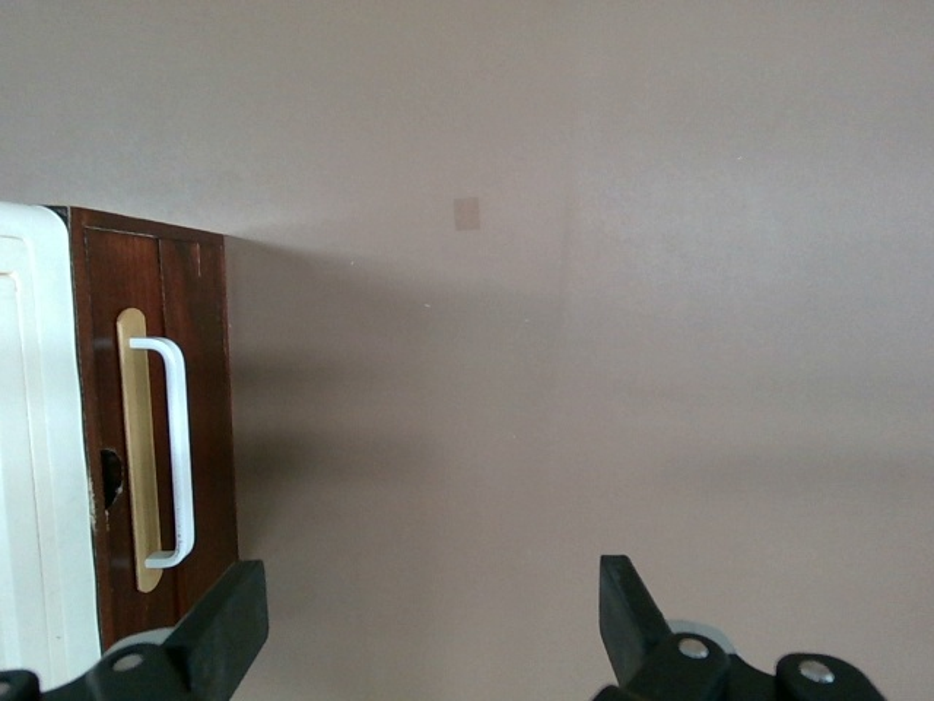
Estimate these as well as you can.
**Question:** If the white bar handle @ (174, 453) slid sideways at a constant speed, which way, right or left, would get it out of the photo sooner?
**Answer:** left

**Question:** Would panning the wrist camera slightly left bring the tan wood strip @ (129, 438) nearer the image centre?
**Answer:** yes

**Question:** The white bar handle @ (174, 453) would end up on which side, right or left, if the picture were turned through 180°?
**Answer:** right

